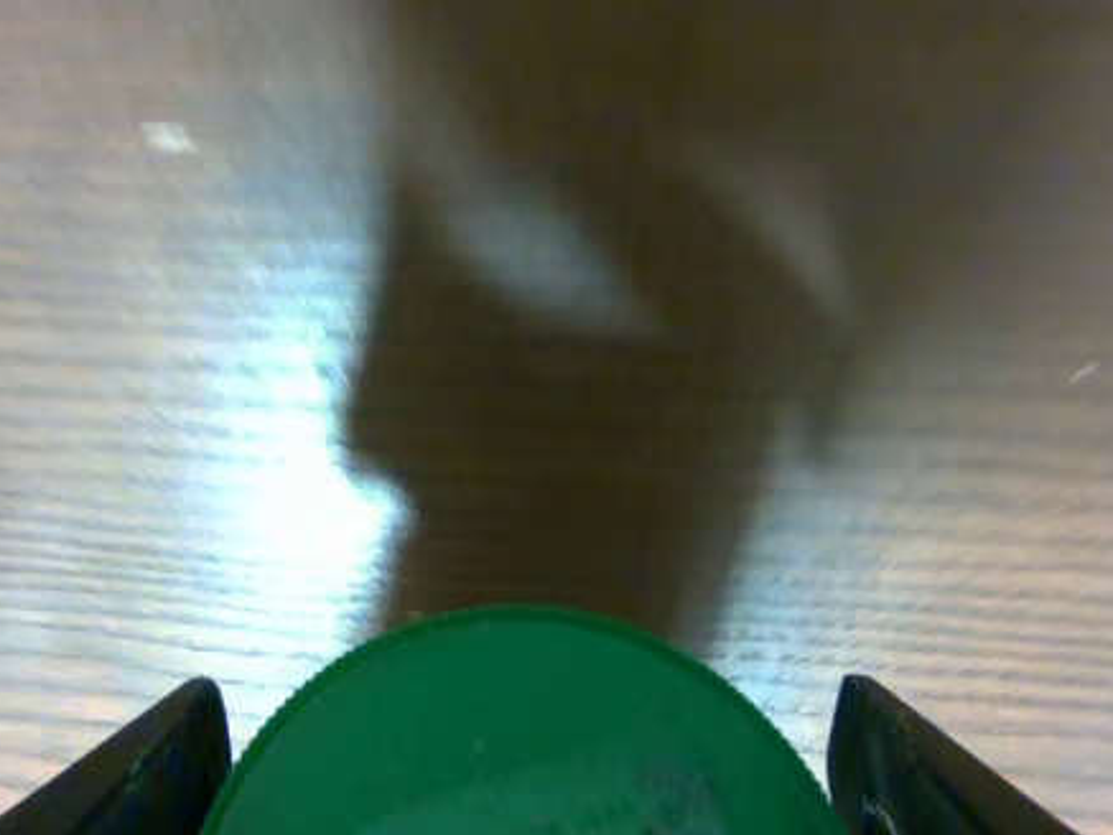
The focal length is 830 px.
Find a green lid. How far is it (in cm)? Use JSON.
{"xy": [515, 764], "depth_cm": 7.5}
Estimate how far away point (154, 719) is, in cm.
8.5
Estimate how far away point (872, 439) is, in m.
0.111
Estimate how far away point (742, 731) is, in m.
0.078
